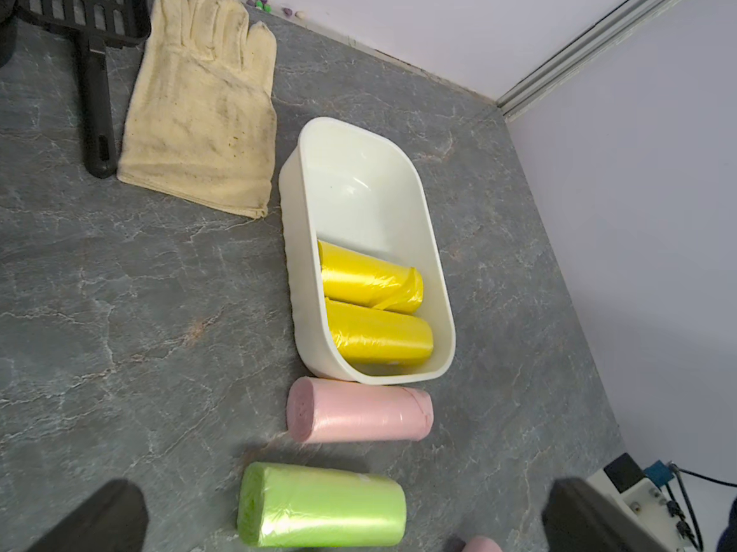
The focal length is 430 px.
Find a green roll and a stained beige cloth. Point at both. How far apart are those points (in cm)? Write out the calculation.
Green roll: at (304, 507), depth ≈ 30.0 cm
Stained beige cloth: at (202, 117), depth ≈ 40.6 cm
Difference across the image ≈ 30.7 cm
Depth difference = 40.6 - 30.0 = 10.6 cm
Distance = sqrt(difference across the image^2 + depth difference^2) = sqrt(30.7^2 + 10.6^2) = 32.5 cm
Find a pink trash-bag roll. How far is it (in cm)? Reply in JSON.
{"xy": [334, 411], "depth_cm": 33.9}
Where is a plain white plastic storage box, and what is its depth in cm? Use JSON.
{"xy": [351, 181], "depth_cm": 50.4}
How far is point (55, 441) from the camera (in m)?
0.263
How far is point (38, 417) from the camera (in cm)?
26.3
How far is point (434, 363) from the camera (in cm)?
41.9
